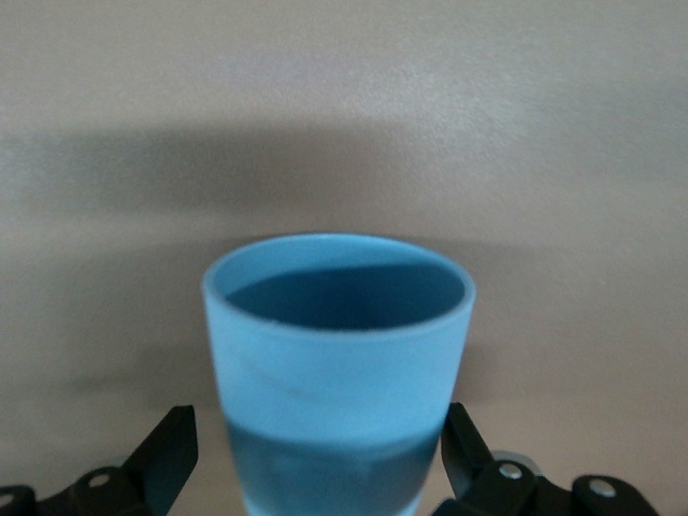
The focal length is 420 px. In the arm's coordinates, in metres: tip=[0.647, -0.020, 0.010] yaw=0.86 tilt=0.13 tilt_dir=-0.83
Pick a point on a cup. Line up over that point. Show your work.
Cup: at (359, 416)
Where the gripper would land: (319, 411)
Offset right in the picture ≈ 0.015 m
Offset up in the picture ≈ 0.031 m
Picture right, in the arm's axes = (cos(yaw), sin(yaw)) = (cos(0.86), sin(0.86)) = (0.652, 0.758)
Picture up, in the arm's axes = (-sin(yaw), cos(yaw)) = (-0.758, 0.652)
Move = offset right · picture right + offset up · picture up = 0.015 · (0.652, 0.758) + 0.031 · (-0.758, 0.652) = (-0.014, 0.032) m
Target = tip + move = (0.647, -0.020) + (-0.014, 0.032) = (0.633, 0.012) m
Length of the move = √((-0.014)² + 0.032²) = 0.035 m
Lined up before the move (within 0.02 m)? 0.035 ≥ 0.02, so no
